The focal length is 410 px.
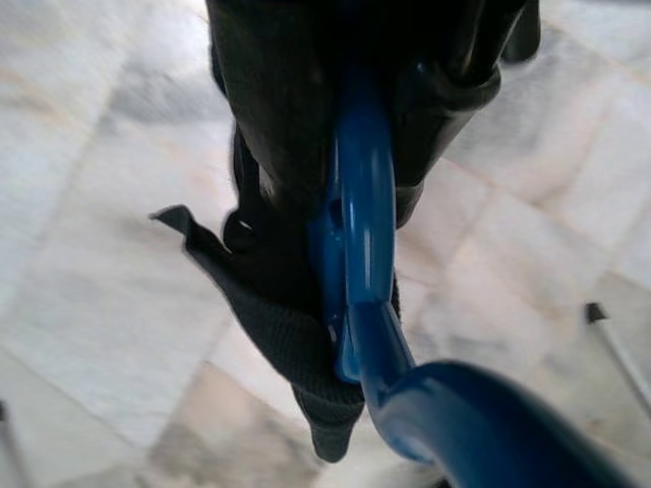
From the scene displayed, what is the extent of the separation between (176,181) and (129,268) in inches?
6.49

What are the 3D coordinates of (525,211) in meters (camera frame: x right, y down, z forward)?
(0.323, -0.042, 0.665)

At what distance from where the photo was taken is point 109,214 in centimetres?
66.9

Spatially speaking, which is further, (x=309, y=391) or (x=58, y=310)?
(x=58, y=310)

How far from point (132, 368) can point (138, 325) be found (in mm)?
67

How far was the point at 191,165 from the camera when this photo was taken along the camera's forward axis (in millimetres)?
629

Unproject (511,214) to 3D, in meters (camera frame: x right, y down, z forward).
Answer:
(0.300, -0.039, 0.664)

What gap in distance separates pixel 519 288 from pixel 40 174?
2.523 feet

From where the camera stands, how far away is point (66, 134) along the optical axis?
619 millimetres

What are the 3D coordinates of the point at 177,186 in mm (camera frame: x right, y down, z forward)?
(-225, -78, 625)

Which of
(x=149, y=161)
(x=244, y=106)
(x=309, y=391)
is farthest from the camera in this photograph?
(x=149, y=161)

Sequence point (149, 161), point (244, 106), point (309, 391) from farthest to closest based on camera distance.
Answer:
point (149, 161), point (309, 391), point (244, 106)

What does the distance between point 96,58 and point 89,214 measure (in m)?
0.241

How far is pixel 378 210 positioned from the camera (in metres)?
0.066

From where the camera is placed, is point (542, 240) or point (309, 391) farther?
point (542, 240)

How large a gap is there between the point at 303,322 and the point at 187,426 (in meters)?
0.647

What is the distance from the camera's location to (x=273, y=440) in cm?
64.3

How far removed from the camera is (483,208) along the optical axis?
26.17 inches

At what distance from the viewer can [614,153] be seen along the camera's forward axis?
66.9 centimetres

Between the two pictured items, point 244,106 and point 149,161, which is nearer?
point 244,106

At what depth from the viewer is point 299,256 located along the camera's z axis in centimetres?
9.8

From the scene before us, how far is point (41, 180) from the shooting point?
0.633 metres

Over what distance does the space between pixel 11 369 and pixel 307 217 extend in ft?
2.539
